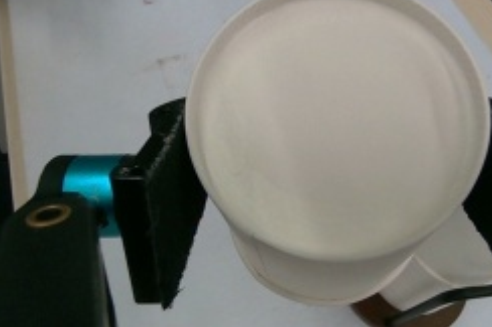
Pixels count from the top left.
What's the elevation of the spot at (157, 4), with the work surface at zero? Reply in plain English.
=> Its height is 0.000 m.
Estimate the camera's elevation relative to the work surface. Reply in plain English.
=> The camera is at 0.364 m.
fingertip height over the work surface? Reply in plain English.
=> The tips are 0.265 m up.
